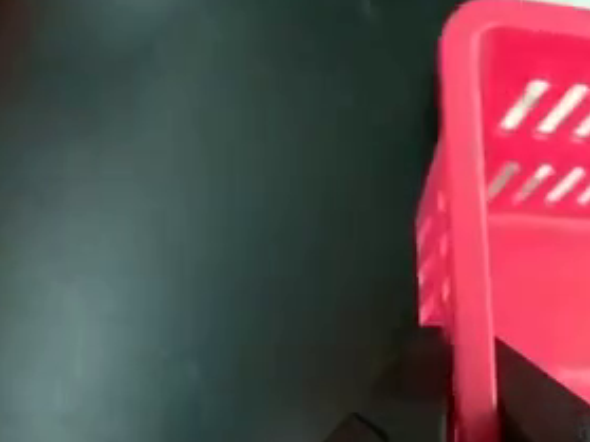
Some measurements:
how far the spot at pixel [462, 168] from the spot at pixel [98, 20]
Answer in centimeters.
30.0 centimetres
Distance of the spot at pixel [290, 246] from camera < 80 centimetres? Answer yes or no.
Yes
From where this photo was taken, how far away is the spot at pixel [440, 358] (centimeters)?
9.0 centimetres
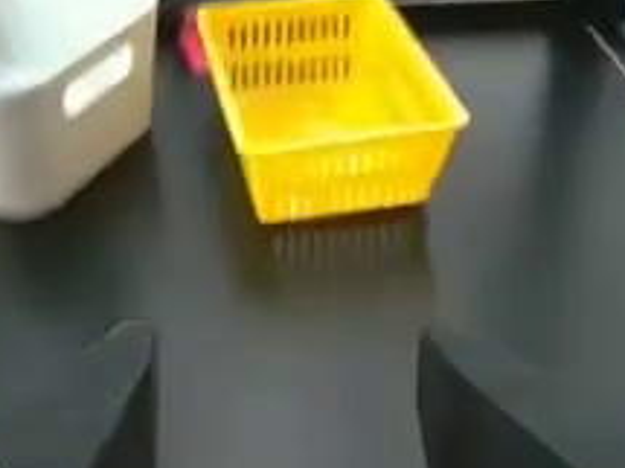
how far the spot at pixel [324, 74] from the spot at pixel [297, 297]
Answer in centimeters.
18.8 centimetres
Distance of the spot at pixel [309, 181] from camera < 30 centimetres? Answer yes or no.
No
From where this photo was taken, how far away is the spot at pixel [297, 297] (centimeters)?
44.7 centimetres
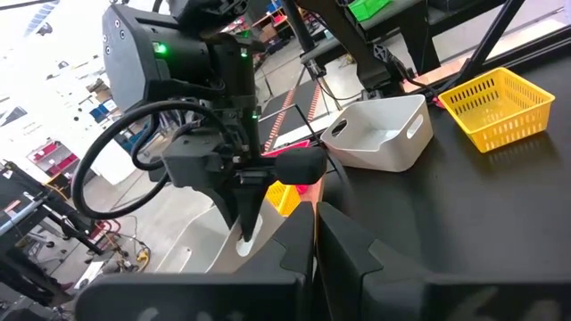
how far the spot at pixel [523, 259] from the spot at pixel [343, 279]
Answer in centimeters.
36.2 centimetres
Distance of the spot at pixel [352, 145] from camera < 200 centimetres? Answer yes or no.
Yes
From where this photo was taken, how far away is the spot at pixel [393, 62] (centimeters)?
61.8 centimetres
